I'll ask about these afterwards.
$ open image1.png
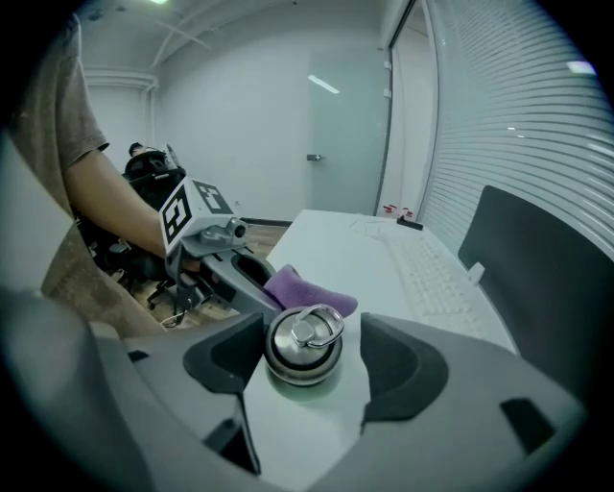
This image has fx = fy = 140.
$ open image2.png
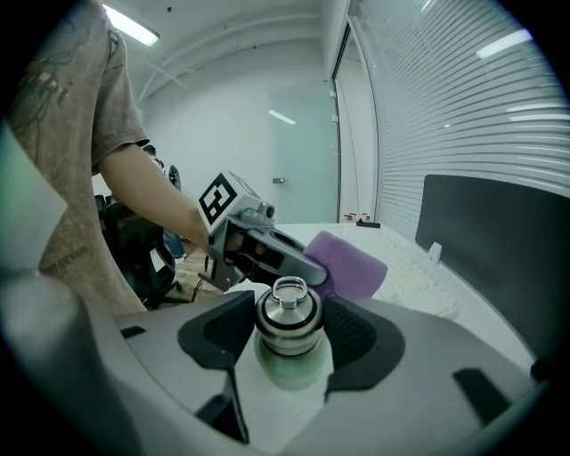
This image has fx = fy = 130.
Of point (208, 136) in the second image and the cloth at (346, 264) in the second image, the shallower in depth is the cloth at (346, 264) in the second image.
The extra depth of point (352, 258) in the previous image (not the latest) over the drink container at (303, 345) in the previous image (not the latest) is 0.31 meters.
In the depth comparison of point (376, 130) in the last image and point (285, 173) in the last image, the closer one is point (376, 130) in the last image.
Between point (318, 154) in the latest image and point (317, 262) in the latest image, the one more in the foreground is point (317, 262) in the latest image.
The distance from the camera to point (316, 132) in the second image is 1.49 meters.
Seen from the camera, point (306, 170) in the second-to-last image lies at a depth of 1.72 meters.
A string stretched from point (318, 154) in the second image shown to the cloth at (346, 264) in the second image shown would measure 1.76 meters.
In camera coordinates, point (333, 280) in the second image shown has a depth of 0.15 meters.
